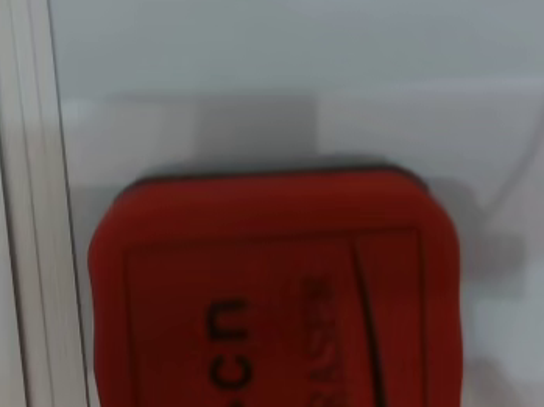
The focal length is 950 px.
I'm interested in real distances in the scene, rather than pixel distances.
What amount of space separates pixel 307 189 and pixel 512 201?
4.0 cm

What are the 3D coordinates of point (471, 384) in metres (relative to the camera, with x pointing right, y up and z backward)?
(0.035, -0.032, -0.169)

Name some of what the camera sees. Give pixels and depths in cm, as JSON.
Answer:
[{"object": "eraser", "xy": [275, 368], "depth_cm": 14.6}]

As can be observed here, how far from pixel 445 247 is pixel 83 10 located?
0.227 ft

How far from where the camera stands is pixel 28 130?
0.158m

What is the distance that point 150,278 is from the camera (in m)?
0.143

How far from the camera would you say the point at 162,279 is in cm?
14.3

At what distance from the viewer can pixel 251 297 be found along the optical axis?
0.144 metres

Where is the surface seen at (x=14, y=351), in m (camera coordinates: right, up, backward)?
(-0.045, -0.026, -0.163)

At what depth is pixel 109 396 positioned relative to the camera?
0.478ft

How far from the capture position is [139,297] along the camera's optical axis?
0.471 feet

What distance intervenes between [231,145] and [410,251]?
0.119ft

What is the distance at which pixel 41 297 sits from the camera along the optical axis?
0.163 meters

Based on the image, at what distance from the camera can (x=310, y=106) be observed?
0.525 ft
